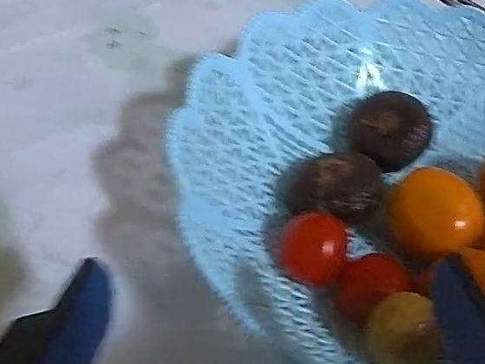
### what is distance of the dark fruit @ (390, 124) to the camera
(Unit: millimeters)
Roughly 240 mm.

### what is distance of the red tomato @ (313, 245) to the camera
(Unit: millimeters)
Roughly 188 mm.

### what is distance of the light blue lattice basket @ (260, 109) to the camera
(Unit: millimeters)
Roughly 241 mm.

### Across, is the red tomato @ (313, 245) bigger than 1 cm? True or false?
True

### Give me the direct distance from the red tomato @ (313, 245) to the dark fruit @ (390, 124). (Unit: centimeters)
Best guess: 7.8 cm.

